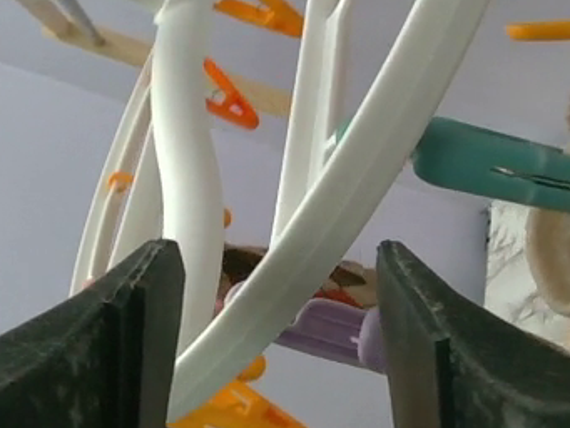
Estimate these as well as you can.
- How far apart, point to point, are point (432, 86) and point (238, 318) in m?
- 0.077 m.
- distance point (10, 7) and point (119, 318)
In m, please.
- 0.785 m.
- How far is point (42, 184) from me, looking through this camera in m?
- 0.868 m.
